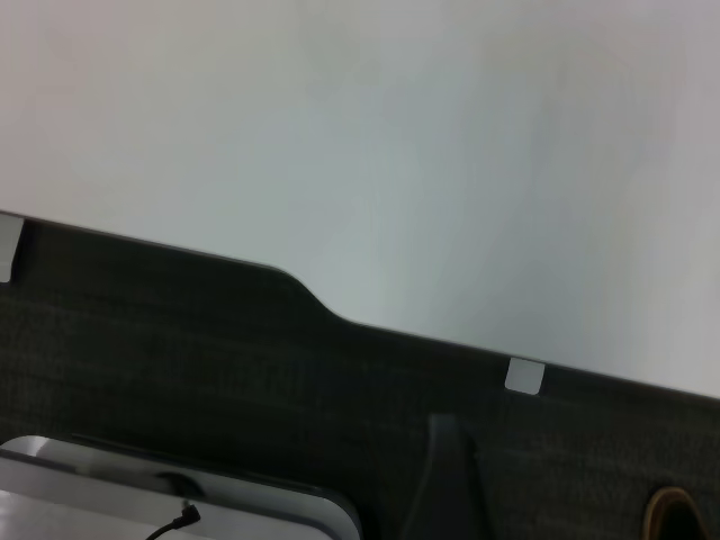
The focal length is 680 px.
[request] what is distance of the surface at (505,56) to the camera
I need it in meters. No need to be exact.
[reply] 0.46 meters.
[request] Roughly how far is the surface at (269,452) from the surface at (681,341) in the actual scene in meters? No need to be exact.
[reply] 0.98 meters.
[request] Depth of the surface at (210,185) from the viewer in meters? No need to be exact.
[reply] 0.46 meters.
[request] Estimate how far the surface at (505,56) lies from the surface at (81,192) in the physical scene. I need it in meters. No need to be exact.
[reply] 0.30 meters.
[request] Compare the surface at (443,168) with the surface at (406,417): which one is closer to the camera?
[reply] The surface at (443,168).
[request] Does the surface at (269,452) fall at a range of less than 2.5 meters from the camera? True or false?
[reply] True.
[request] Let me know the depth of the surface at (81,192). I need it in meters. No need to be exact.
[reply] 0.46 meters.
